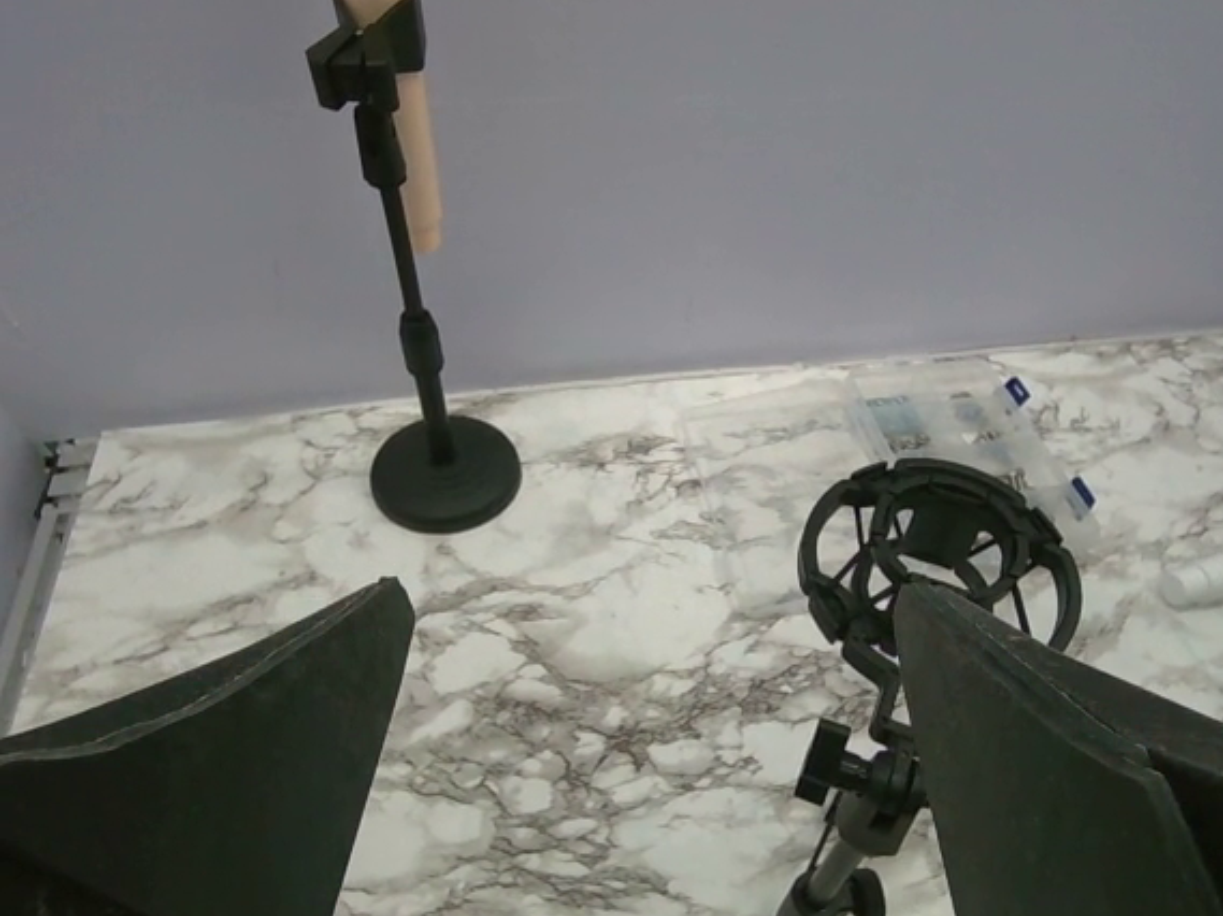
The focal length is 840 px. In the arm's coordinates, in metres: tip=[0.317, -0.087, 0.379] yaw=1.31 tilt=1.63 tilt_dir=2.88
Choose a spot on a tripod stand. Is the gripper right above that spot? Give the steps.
Tripod stand: pixel (837, 783)
Where the gripper would land: below the image
Gap right in the image ~ 0.057 m
Gap up in the image ~ 0.015 m
Image right, in the arm's axes = (cos(yaw), sin(yaw)) = (cos(1.31), sin(1.31)) = (0.258, 0.966)
Image up, in the arm's axes = (-sin(yaw), cos(yaw)) = (-0.966, 0.258)
Move = gap right * image right + gap up * image up = 0.057 * (0.258, 0.966) + 0.015 * (-0.966, 0.258) = (0.000, 0.059) m
Goal = tip + move = (0.317, -0.087) + (0.000, 0.059) = (0.317, -0.028) m
Distance to move = sqrt(0.000**2 + 0.059**2) = 0.059 m
Lined up (within 0.02 m)? 0.059 >= 0.02, so no
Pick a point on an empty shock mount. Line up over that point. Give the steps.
Empty shock mount: pixel (938, 540)
Where the gripper would land: below the image
Gap right in the image ~ 0.103 m
Gap up in the image ~ 0.105 m
Image right, in the arm's axes = (cos(yaw), sin(yaw)) = (cos(1.31), sin(1.31)) = (0.258, 0.966)
Image up, in the arm's axes = (-sin(yaw), cos(yaw)) = (-0.966, 0.258)
Move = gap right * image right + gap up * image up = 0.103 * (0.258, 0.966) + 0.105 * (-0.966, 0.258) = (-0.075, 0.127) m
Goal = tip + move = (0.317, -0.087) + (-0.075, 0.127) = (0.242, 0.040) m
Distance to move = sqrt((-0.075)**2 + 0.127**2) = 0.147 m
Lined up already (within 0.02 m)? 0.147 >= 0.02, so no
